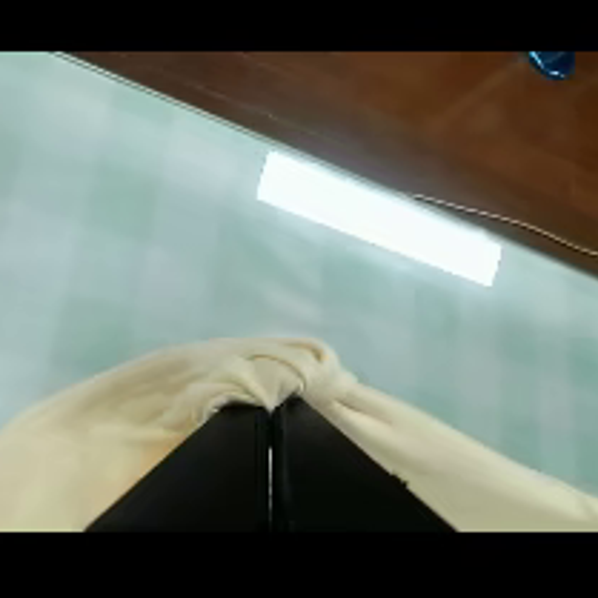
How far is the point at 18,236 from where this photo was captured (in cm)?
34.5

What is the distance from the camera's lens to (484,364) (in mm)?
480

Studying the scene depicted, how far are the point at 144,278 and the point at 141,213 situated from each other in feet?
0.129

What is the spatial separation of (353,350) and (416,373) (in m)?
0.049

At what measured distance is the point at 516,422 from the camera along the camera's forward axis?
479mm

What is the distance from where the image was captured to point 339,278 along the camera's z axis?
0.440 metres

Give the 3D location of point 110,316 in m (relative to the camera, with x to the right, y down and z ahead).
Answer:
(-0.099, 0.009, 0.357)

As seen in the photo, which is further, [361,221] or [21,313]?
[361,221]

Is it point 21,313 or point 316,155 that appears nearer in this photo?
point 21,313

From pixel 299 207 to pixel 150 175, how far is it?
9.9 cm

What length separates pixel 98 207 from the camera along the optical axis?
0.372 m

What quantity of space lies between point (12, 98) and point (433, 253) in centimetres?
28.9

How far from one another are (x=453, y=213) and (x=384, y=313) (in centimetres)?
11.6

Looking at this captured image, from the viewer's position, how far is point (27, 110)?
36.8 centimetres

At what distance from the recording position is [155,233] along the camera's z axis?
385mm

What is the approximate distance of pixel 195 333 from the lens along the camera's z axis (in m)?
0.379

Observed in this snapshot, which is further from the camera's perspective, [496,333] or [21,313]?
[496,333]

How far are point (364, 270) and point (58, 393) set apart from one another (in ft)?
0.694

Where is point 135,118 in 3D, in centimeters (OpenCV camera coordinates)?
(-9.6, -10.6, 40.1)

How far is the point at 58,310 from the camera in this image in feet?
1.129

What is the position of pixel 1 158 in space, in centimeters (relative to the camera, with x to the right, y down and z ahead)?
(-15.4, -7.3, 35.3)
